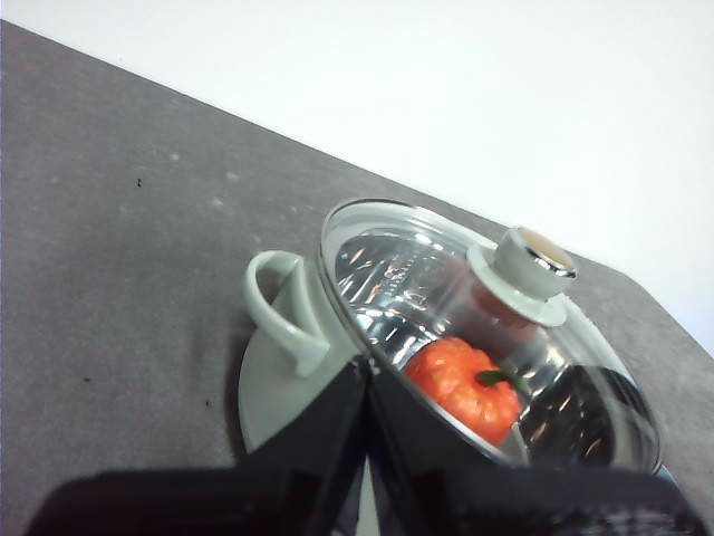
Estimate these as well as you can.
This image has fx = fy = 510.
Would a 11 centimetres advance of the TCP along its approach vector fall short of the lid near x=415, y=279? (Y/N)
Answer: Y.
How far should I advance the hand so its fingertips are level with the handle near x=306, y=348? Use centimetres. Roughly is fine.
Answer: 10
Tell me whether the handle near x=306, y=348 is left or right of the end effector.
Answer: left
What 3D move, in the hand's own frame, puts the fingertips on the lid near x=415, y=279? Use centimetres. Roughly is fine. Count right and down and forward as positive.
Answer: (+4, +8, +26)
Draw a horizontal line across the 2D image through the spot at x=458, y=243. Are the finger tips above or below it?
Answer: Below.
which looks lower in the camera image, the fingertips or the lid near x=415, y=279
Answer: The fingertips.
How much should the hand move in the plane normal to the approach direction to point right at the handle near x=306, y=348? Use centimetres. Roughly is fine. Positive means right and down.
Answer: (-3, +5)
